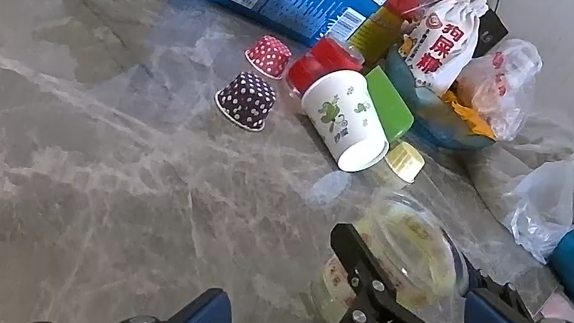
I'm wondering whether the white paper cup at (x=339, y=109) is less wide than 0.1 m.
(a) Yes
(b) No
a
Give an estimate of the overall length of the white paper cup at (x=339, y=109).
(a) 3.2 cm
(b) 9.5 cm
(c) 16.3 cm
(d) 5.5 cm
b
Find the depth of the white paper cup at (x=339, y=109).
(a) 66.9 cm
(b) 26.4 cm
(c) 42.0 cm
c
